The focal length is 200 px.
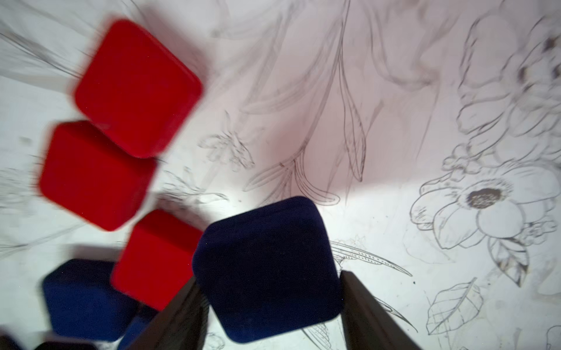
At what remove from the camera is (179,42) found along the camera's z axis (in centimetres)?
12.5

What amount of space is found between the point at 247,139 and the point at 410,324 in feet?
0.666

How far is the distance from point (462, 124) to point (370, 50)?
0.257ft

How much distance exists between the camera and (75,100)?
0.114 meters

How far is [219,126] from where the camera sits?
0.136m

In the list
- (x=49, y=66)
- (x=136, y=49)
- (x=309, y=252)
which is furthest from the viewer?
(x=49, y=66)

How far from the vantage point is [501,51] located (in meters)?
0.121

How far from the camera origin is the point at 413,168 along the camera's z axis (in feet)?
0.459

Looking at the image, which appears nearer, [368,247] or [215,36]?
[215,36]

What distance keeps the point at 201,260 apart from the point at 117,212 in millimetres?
94

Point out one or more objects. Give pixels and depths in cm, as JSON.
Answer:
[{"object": "navy box", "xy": [267, 273], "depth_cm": 7.8}]

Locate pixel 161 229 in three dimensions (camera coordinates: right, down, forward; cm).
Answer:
(-7.9, 3.7, 13.5)

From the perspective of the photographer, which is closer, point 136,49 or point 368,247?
point 136,49

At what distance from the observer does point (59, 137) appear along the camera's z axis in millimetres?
120

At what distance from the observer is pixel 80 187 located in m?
0.128

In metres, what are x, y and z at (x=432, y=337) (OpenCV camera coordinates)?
(0.139, 0.138, 0.175)

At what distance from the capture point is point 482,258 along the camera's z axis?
0.511 feet

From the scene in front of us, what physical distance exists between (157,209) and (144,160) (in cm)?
4.0
